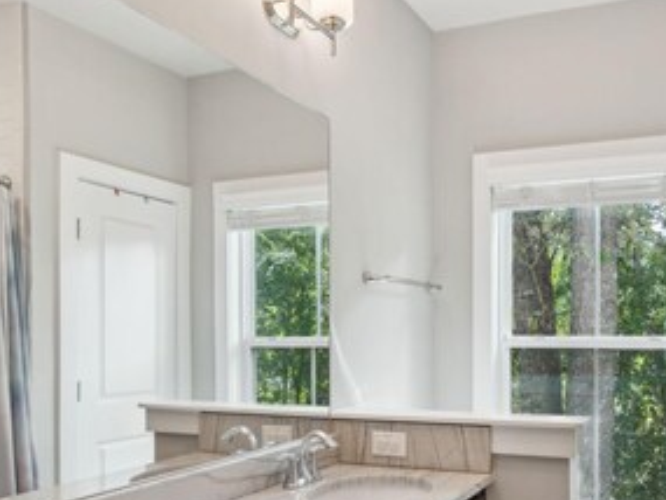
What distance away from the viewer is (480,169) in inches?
121

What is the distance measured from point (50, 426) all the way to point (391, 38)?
207 centimetres

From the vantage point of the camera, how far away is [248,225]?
207cm

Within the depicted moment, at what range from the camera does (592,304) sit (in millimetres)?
2838

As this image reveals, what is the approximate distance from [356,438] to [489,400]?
975 mm

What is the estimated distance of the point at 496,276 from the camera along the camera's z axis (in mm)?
3046

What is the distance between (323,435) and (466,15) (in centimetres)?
198

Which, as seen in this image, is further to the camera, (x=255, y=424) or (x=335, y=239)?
(x=335, y=239)

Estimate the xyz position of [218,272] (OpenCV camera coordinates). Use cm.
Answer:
(-30, 7, 195)

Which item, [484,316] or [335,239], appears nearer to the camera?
[335,239]

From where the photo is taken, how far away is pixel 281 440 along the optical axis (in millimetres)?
2104

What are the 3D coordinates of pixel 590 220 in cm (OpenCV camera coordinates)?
(112, -13, 287)

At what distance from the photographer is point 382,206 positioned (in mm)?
2754

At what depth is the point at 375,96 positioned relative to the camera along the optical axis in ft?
9.09

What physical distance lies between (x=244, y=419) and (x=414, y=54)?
1.87 m

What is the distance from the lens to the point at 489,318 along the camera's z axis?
9.88ft

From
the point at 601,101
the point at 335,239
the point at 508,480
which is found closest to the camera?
the point at 508,480

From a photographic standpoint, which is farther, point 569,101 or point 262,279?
point 569,101

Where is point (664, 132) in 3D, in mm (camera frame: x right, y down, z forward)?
(1363, -485, 2701)

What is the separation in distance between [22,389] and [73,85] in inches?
25.0

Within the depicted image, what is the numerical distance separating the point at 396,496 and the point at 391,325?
3.31 feet

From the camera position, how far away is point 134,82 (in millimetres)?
1760

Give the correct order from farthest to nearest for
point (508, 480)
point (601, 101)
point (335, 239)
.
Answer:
point (601, 101) > point (335, 239) > point (508, 480)
